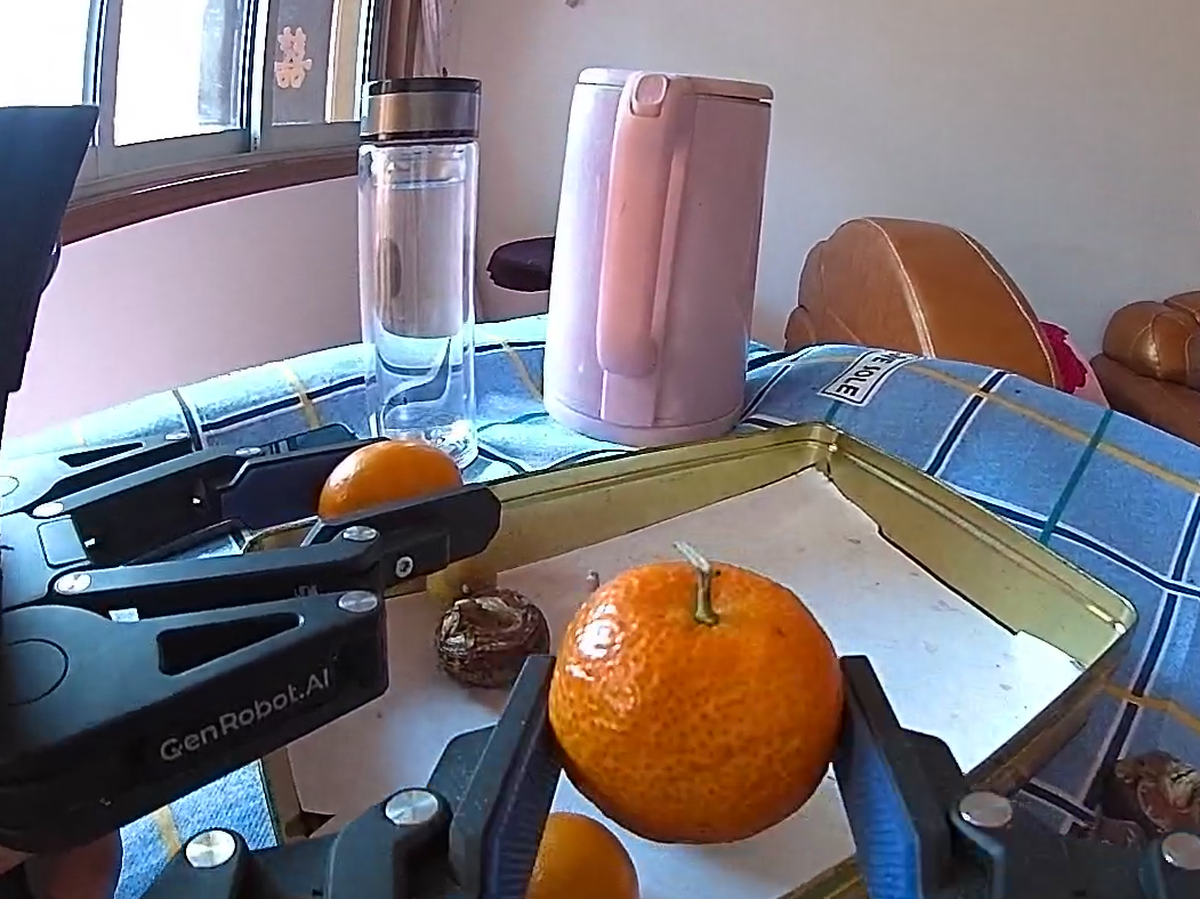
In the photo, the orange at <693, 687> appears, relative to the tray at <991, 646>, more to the left.
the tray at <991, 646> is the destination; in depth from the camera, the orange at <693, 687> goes farther
